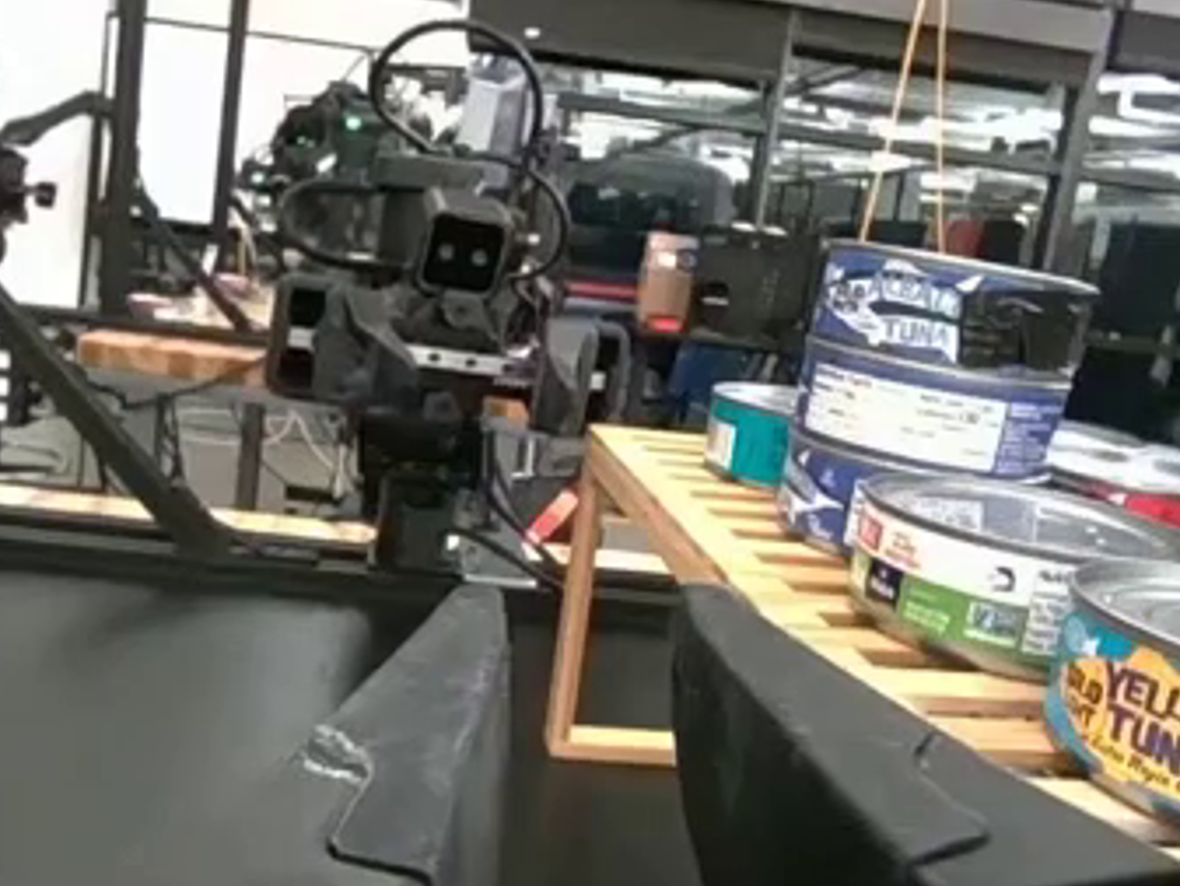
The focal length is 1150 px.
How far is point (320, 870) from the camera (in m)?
0.06
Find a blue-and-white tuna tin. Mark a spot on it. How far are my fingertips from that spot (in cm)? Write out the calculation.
Where the fingertips would meet: at (610, 646), depth ≈ 10.9 cm
Blue-and-white tuna tin: at (933, 306), depth ≈ 35.3 cm
Ahead = object depth - fingertip depth = 35.3 - 10.9 = 24.4 cm
Right of the fingertips ≈ 12.4 cm
Down from the fingertips ≈ -6.4 cm
Distance = √(ahead² + right² + down²) = √(24.4² + 12.4² + (-6.4)²) = 28.1 cm
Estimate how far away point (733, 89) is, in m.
3.77
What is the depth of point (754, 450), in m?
0.45
